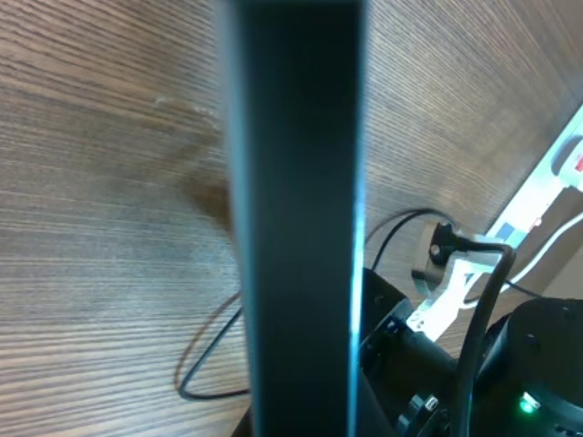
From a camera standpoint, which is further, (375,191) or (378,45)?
(375,191)

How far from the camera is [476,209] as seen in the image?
1.547ft

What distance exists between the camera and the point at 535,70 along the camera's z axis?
0.383 metres

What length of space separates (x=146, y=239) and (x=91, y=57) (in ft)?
0.332

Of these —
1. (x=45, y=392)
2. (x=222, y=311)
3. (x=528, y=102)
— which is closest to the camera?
(x=45, y=392)

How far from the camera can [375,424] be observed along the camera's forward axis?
68 mm

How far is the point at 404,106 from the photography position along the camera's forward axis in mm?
315

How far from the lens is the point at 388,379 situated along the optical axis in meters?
0.254

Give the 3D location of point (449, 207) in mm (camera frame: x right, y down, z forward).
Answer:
(150, -10, 436)

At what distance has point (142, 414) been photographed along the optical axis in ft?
1.155

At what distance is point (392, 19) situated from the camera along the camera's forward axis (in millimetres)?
266

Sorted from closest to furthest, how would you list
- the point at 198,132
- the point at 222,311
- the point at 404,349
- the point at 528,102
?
the point at 198,132 → the point at 404,349 → the point at 222,311 → the point at 528,102

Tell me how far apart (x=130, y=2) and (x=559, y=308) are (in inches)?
8.66

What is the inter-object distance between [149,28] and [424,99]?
0.197 meters

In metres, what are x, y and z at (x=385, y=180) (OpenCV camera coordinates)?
(0.072, -0.029, 0.352)

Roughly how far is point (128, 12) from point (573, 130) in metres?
0.462

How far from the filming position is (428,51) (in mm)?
298

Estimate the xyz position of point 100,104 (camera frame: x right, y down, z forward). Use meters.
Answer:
(-0.081, -0.048, 0.205)

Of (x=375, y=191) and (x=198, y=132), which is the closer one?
(x=198, y=132)

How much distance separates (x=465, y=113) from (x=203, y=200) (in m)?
0.220

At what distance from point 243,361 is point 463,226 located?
0.261 meters

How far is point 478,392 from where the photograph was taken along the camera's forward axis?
199 millimetres

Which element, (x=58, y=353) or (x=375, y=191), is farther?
(x=375, y=191)
